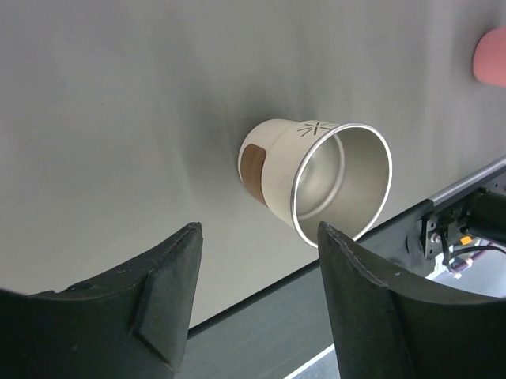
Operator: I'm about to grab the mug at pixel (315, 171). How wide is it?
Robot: about 0.100 metres
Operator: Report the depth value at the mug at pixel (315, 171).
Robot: about 0.236 metres
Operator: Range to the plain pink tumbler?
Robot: about 0.320 metres
